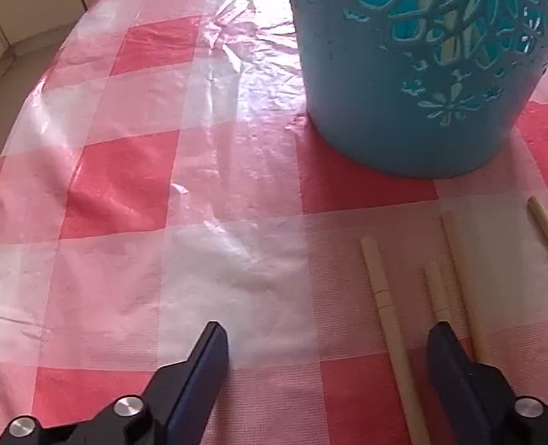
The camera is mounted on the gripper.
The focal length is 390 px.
Q1. The blue basket near (430, 9) is it farther from camera than the tabletop near (214, 224)? Return a boolean.
A1. false

Q2. What's the distance from my viewpoint to point (88, 59)?
A2. around 9.1 in

Q3. Depth estimate for the chopsticks near (404, 376), please.
A3. around 4.4 in

Q4. From the camera's viewpoint, is point (30, 322) closer in than point (500, 24)? Return a boolean.
A4. false

